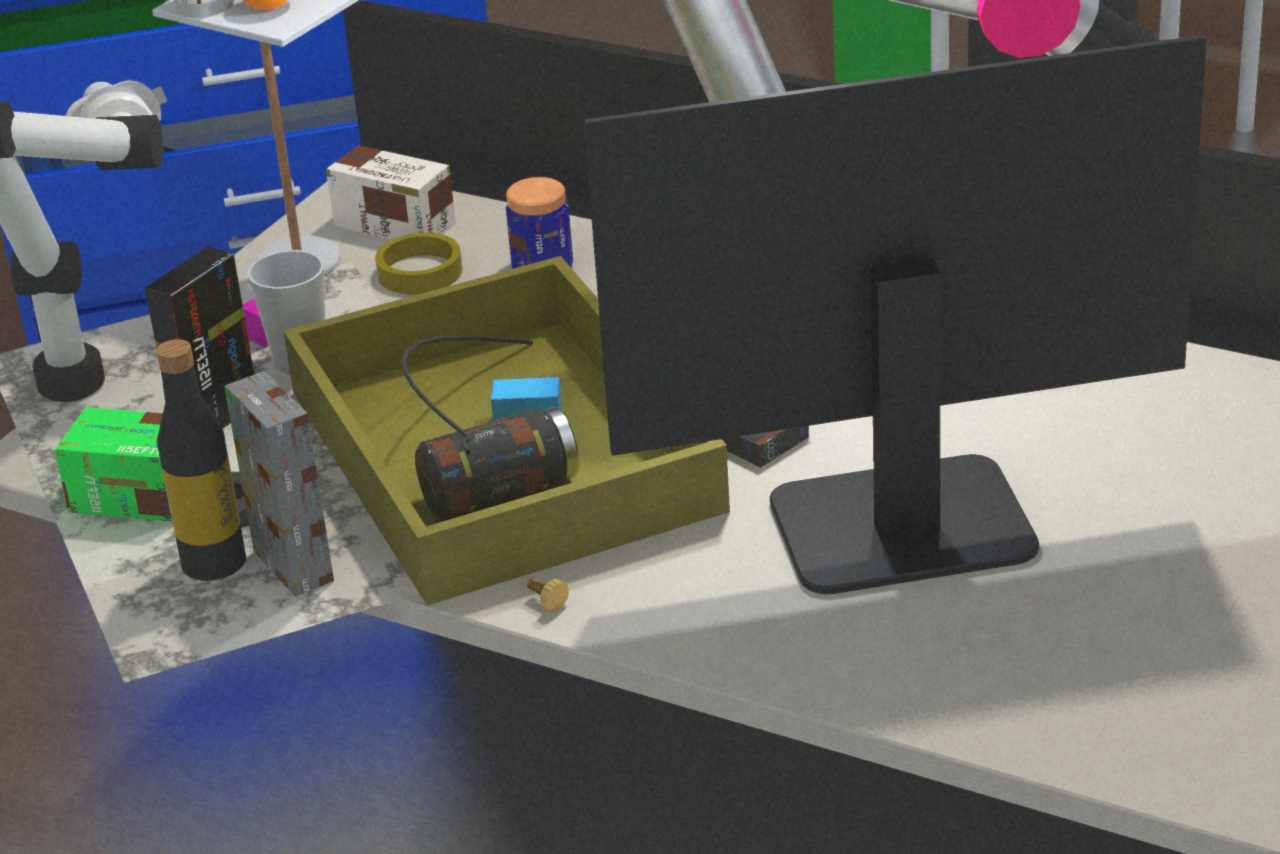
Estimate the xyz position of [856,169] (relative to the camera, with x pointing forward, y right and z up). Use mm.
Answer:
(2137, 180, 214)

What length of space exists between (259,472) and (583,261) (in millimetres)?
627

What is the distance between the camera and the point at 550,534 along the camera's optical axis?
7.586ft

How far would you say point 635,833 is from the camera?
2.953 meters

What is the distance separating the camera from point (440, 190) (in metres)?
2.842

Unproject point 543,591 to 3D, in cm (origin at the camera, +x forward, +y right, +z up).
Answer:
(226.2, -8.5, -14.5)

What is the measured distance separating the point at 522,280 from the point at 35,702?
0.997 m

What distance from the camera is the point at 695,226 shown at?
7.016ft

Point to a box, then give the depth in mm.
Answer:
(113,465), 2406 mm

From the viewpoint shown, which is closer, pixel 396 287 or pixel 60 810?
pixel 396 287

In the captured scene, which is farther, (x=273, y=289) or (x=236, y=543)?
(x=273, y=289)

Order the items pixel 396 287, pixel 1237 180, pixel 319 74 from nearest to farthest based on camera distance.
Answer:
pixel 1237 180, pixel 396 287, pixel 319 74

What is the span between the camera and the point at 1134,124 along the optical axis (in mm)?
2162

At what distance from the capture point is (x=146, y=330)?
2729mm

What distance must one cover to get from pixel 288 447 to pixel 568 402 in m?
0.397

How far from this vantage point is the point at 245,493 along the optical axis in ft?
7.667

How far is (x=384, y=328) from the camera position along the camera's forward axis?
2.597m

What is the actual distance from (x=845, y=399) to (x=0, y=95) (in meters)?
1.573
